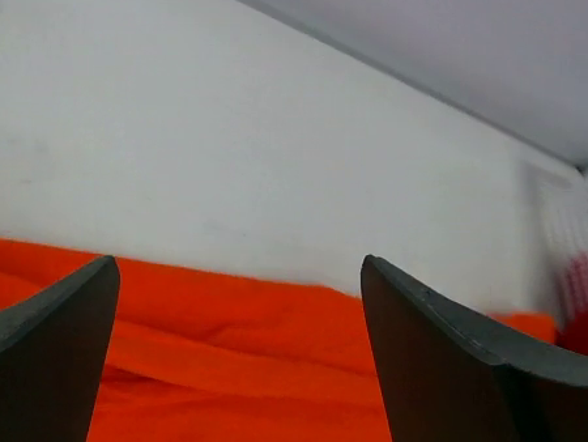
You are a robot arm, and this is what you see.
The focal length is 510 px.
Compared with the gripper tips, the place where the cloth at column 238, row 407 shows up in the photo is lower.
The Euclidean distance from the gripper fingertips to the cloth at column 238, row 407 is 26.5 centimeters.
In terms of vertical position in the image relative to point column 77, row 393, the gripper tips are further up.
